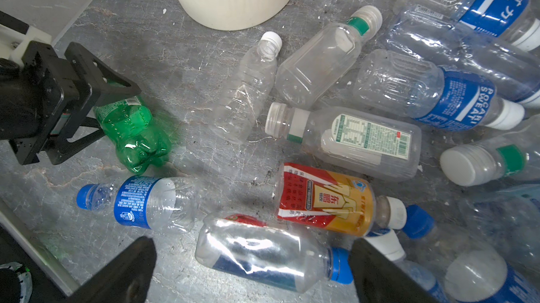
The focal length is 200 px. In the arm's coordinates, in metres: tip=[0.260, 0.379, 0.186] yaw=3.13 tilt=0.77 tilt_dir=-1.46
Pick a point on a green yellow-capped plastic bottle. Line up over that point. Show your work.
Green yellow-capped plastic bottle: pixel (138, 137)
Going straight down, the gripper lands at: (265, 214)
Gap right in the image ≈ -0.151 m
Gap up in the image ≈ 0.086 m
Image right, in the arm's axes = (cos(yaw), sin(yaw)) = (cos(3.13), sin(3.13)) = (-1.000, 0.012)
Image up, in the arm's axes = (-sin(yaw), cos(yaw)) = (-0.012, -1.000)
Move = gap right × image right + gap up × image up = -0.151 × (-1.000, 0.012) + 0.086 × (-0.012, -1.000) = (0.150, -0.088) m
Target = tip + move = (0.260, 0.379) + (0.150, -0.088) = (0.410, 0.291) m
Distance to move = √(0.150² + (-0.088)²) = 0.174 m
Lined up to begin with (within 0.02 m)? 0.174 ≥ 0.02, so no
